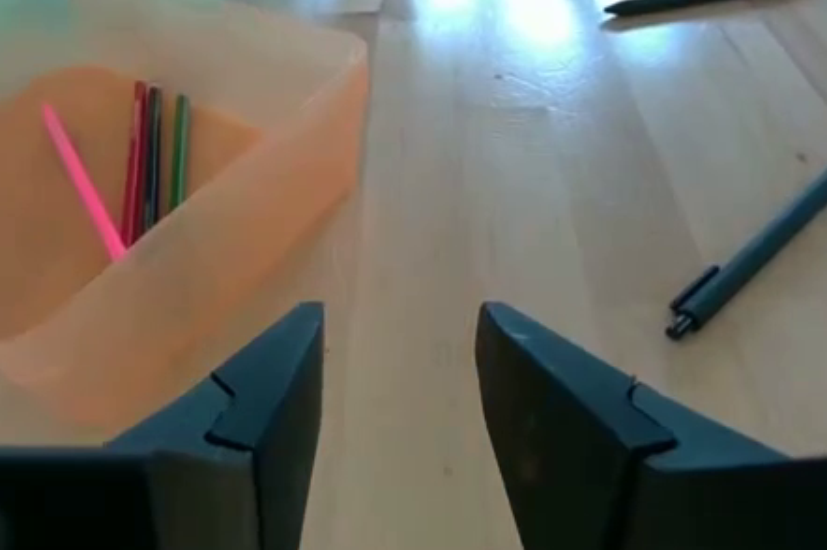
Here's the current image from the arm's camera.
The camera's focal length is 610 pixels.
Gripper needs to go left or right to reach the dark pen at (766, 244)? -> Hmm, right.
How much do the fingers need to go left or right to get in line with the pink stick at (83, 184)? No need to be exact. -> For the pink stick at (83, 184): 146 mm to the left.
How far forward along the gripper's axis does the pink stick at (83, 184) sit relative to the gripper's fingertips? No need to be exact. -> About 200 mm, forward only.
Give the along-axis distance from the fingertip plane to the dark pen at (766, 244). No need to be exact. -> 129 mm along the approach axis.
